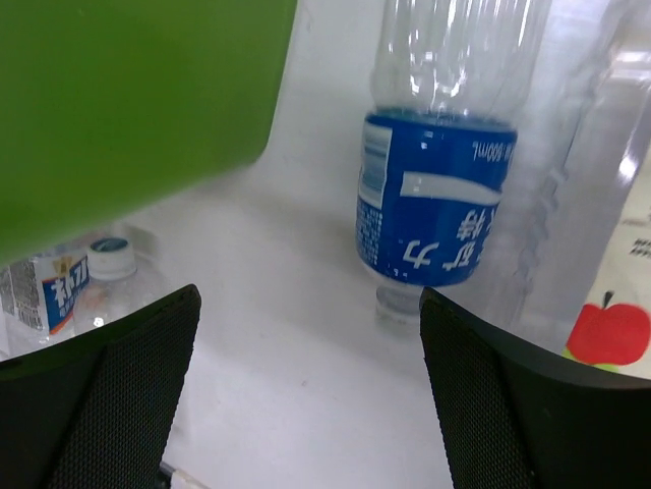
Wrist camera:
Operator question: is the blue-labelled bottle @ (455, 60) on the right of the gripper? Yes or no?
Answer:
Yes
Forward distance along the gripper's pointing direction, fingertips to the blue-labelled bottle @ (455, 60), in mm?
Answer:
114 millimeters forward.
